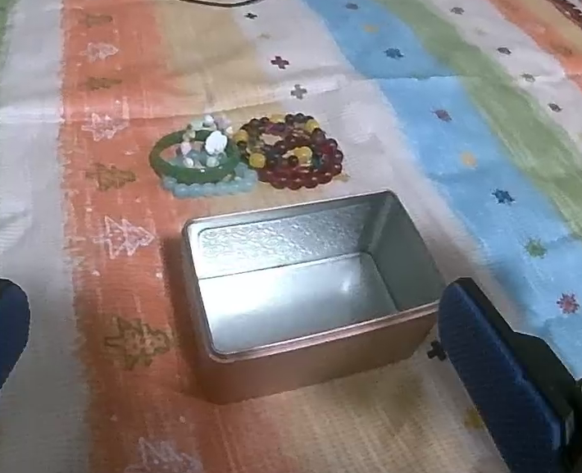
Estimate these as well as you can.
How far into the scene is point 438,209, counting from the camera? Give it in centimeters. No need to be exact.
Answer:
It's roughly 42 centimeters from the lens.
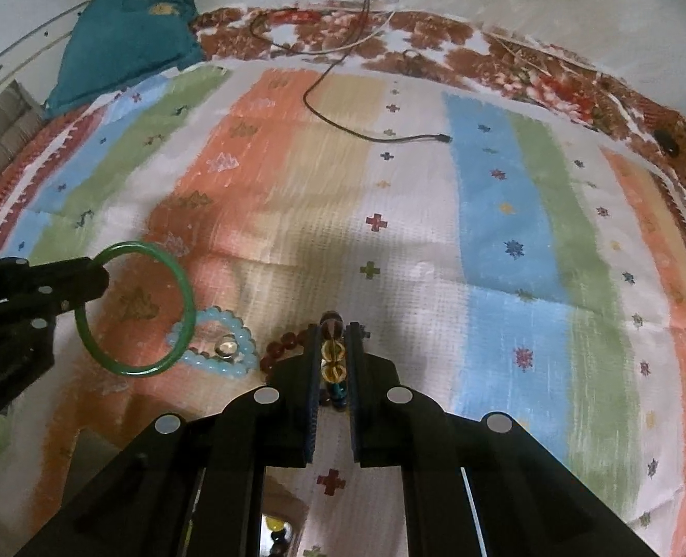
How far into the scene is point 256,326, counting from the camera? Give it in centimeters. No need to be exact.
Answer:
It's roughly 25 centimeters from the lens.
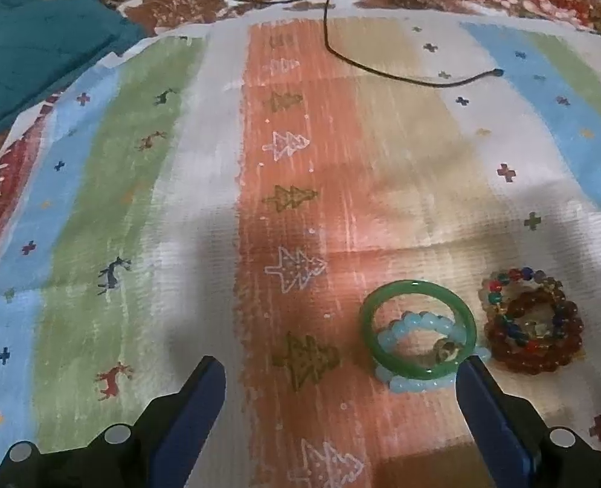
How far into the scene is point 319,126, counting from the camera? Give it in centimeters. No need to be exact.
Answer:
It's roughly 34 centimeters from the lens.
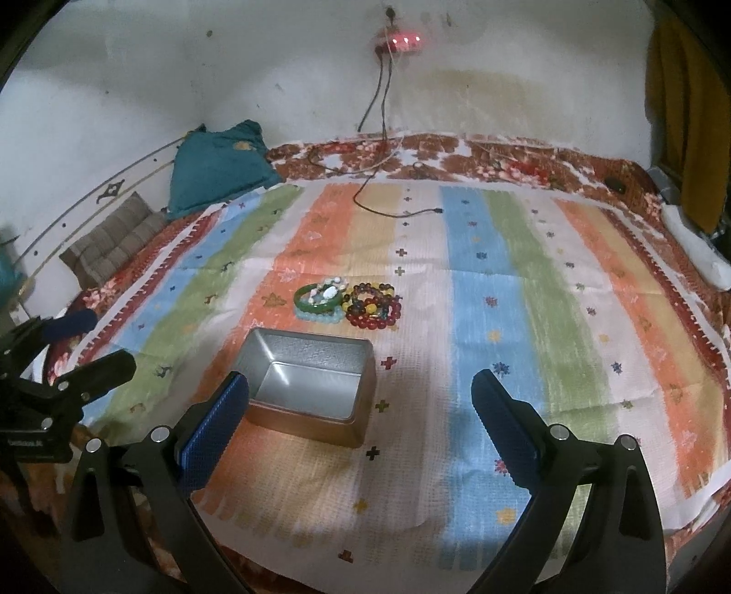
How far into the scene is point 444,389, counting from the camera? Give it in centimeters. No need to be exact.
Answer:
It's roughly 29 centimeters from the lens.
